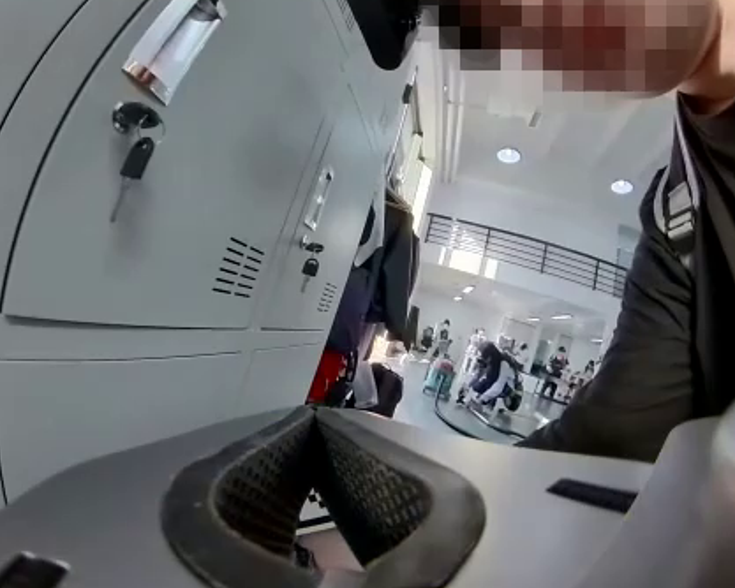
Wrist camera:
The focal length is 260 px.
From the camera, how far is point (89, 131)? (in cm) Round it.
9
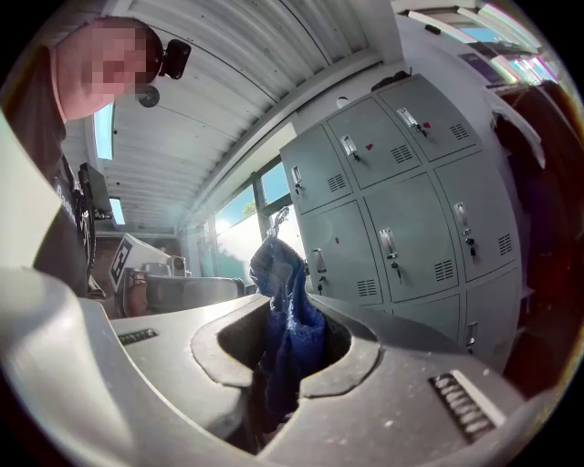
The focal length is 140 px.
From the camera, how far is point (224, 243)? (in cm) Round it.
270
